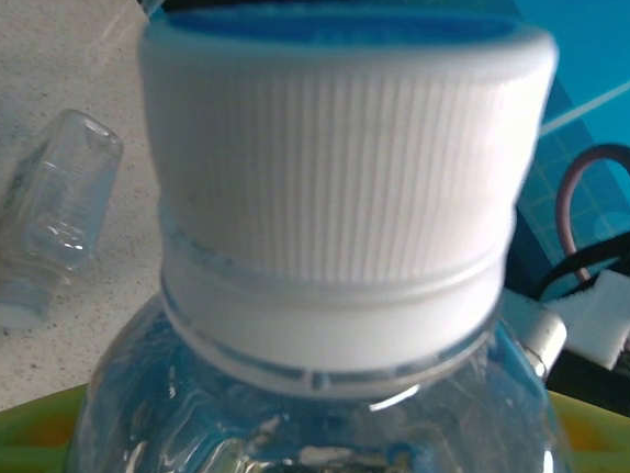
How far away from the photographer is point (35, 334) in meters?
0.317

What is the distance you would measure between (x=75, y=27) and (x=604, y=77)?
2.032 ft

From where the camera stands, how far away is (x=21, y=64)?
41.1cm

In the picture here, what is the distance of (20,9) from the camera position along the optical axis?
1.441 feet

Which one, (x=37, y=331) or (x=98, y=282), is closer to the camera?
(x=37, y=331)

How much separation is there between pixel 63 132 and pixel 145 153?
18.3cm

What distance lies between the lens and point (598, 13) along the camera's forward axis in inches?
18.68

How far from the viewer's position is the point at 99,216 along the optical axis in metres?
0.311

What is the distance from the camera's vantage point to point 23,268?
264 mm

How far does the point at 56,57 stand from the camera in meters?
0.450

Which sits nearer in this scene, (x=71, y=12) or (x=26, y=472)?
(x=26, y=472)

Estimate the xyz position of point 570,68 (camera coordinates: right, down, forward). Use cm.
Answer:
(29.9, -19.7, 50.2)

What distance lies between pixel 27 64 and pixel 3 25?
45mm

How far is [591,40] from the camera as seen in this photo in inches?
19.09

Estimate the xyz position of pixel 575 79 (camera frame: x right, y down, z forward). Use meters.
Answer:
(0.306, -0.184, 0.504)

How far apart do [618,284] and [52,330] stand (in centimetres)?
36.6
